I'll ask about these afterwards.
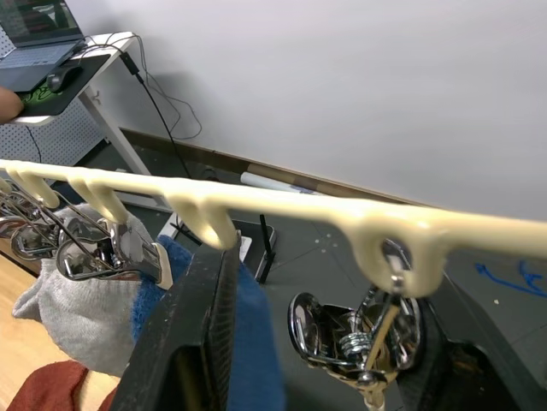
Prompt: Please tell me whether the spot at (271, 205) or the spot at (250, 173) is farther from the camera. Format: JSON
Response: {"estimate": "spot at (250, 173)"}

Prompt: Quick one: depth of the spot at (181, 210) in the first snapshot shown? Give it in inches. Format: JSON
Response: {"estimate_in": 2.9}

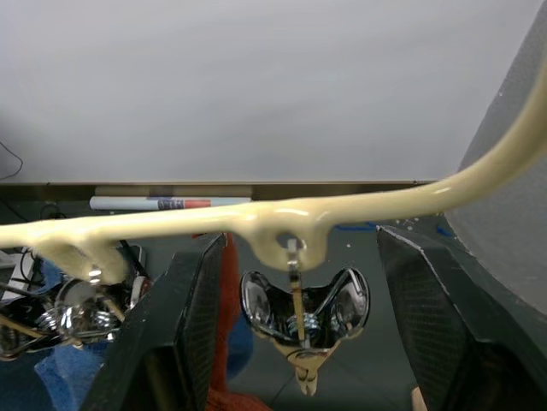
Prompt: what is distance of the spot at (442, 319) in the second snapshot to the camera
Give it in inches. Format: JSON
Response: {"estimate_in": 2.7}

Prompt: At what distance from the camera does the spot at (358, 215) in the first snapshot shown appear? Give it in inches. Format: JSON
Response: {"estimate_in": 2.4}

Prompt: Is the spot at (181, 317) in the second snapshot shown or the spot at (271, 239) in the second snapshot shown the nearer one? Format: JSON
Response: {"estimate": "spot at (181, 317) in the second snapshot shown"}

